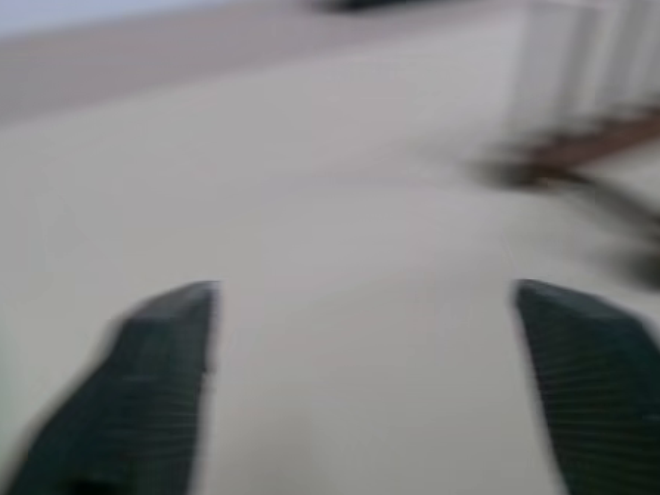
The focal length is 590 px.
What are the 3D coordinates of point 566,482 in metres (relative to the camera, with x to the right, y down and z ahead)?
(0.035, 0.034, 0.086)

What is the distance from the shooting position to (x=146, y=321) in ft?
0.26

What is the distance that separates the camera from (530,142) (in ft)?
1.12

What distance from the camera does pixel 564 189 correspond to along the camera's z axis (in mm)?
333

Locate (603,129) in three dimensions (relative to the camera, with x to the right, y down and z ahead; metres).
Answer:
(0.164, -0.071, 0.356)

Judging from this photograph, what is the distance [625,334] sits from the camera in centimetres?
7.6

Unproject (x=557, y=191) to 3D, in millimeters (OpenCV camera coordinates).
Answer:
(127, -32, 331)

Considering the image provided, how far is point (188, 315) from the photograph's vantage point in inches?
3.38

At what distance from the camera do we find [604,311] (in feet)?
0.27

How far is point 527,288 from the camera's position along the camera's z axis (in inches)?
4.11

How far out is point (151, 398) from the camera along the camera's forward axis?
0.221 ft

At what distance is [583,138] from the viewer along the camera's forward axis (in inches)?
13.66
